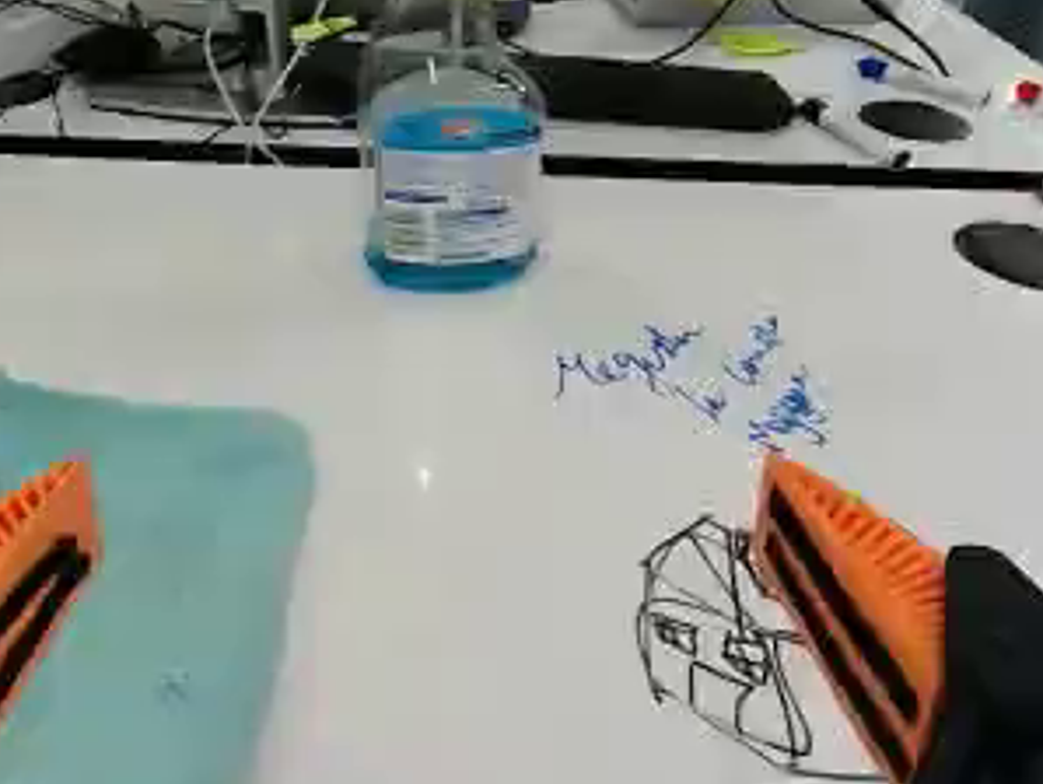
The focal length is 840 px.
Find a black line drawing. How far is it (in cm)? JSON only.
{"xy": [722, 652], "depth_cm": 32.2}
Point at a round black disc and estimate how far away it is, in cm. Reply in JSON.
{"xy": [1034, 257], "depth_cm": 55.8}
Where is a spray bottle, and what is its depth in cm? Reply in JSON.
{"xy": [449, 110], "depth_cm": 46.5}
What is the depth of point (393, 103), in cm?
46.8
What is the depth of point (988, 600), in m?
0.123
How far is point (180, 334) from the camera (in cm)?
49.0
